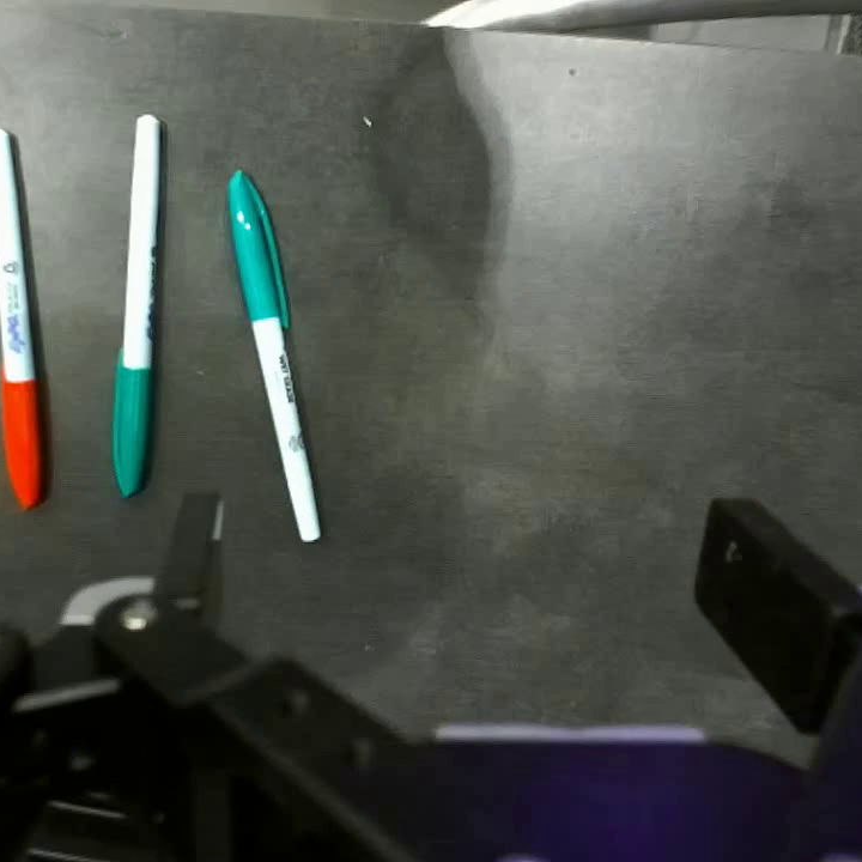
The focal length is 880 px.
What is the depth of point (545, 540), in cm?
35.7
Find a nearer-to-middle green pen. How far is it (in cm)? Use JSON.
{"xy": [274, 360], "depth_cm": 33.2}
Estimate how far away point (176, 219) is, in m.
0.33
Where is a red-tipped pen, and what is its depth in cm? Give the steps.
Position in the image: (14, 316)
Endpoints: (2, 130), (26, 506)
Size in pixels = sqrt((26 - 2)^2 + (506 - 130)^2) = 377 px
True size ≈ 14.2 cm
Distance = focal length * true size / size in pixels = 880 * 14.2 / 377 = 33.1 cm
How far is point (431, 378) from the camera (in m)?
0.34
